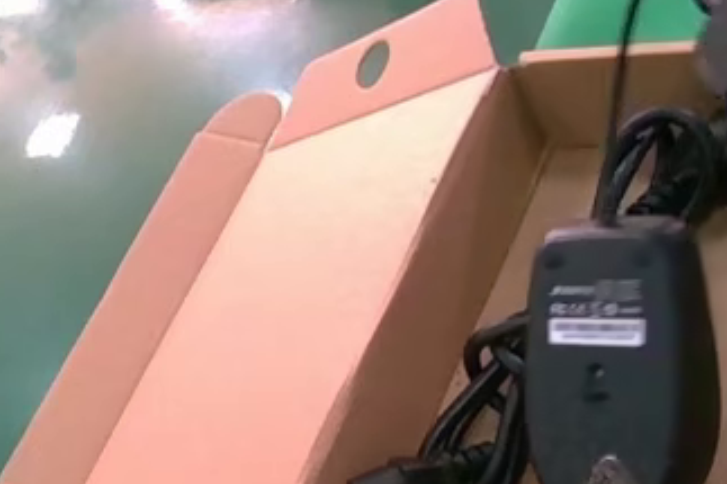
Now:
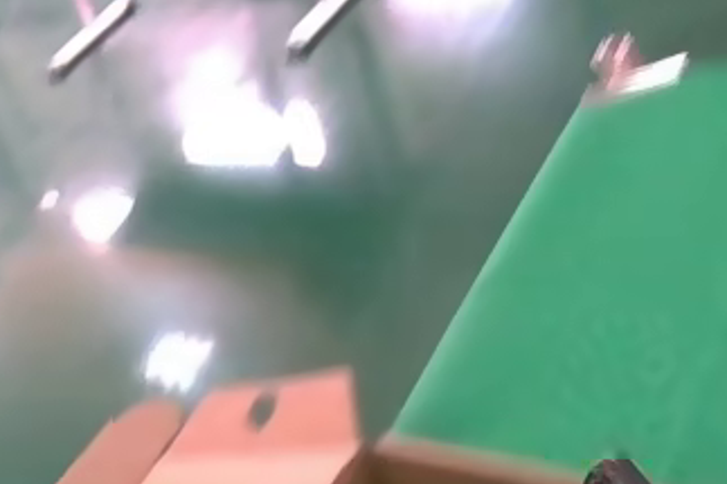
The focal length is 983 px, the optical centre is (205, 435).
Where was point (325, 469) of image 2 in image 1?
[460, 105]
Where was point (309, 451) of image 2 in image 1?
[438, 91]
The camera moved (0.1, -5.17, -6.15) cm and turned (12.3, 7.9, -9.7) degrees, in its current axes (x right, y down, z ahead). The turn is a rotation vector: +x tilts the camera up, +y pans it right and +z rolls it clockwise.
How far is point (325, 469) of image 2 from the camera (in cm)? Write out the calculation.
Same point in image 1: (460, 105)
Lens distortion: small
Without the rotation = (460, 105) rotated by (-12.3, -7.9, 9.7) degrees = (343, 365)
Shift in y = 365 − 469 = -104 px
Pixels from centre = 365 − 435 = -70 px
Depth = (focal length × move down − pixels from centre × move ahead) ÷ shift = (983 × (-5.17) − (-70) × (-6.15)) ÷ (-104) = (-5082.11 − 430.5) ÷ (-104) = -5512.61 ÷ (-104) = 53.0 cm
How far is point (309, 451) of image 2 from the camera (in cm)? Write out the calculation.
Same point in image 1: (438, 91)
Lens distortion: small
Without the rotation = (438, 91) rotated by (-12.3, -7.9, 9.7) degrees = (325, 349)
Shift in y = 349 − 451 = -102 px
Pixels from centre = 349 − 435 = -86 px
Depth = (focal length × move down − pixels from centre × move ahead) ÷ shift = (983 × (-5.17) − (-86) × (-6.15)) ÷ (-102) = (-5082.11 − 528.9) ÷ (-102) = -5611.01 ÷ (-102) = 55.0 cm
